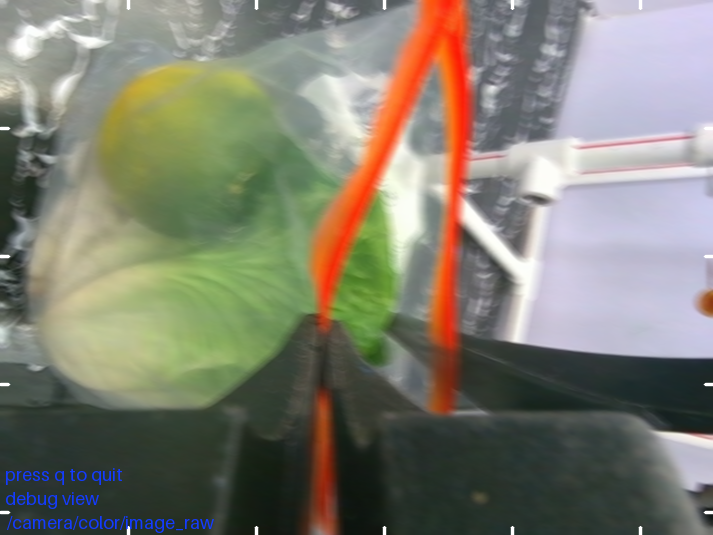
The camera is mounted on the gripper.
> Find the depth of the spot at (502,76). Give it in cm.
68.5
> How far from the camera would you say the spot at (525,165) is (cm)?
45.6
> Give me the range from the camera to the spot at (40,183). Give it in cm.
27.6
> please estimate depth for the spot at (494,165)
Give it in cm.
48.5
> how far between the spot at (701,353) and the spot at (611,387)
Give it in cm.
68.0
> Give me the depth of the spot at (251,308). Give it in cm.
18.1
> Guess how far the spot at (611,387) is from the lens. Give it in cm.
16.2
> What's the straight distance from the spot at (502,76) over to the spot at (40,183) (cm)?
60.7
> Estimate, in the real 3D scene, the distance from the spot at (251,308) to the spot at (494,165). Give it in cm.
37.0
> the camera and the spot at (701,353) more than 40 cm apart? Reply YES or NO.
YES
